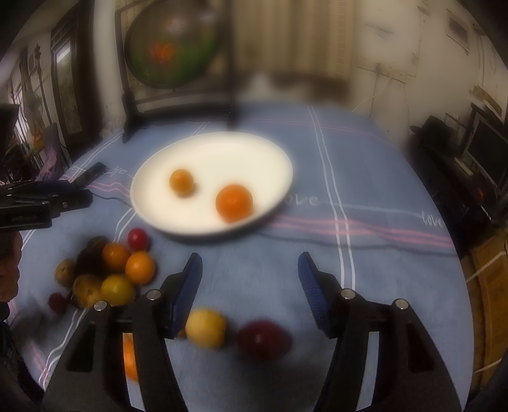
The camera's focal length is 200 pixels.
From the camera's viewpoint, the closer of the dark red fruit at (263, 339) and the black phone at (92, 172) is the dark red fruit.
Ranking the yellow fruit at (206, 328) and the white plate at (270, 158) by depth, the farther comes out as the white plate.
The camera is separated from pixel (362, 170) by 31.4 centimeters.
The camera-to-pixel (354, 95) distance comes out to 86.9 centimeters.
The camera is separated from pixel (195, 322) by 13.7 centimeters.
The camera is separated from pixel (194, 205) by 27.2 centimeters.
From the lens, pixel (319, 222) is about 24.1 centimeters away.
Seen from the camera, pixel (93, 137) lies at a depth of 110.9 centimeters.
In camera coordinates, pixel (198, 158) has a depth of 36.0 centimeters.
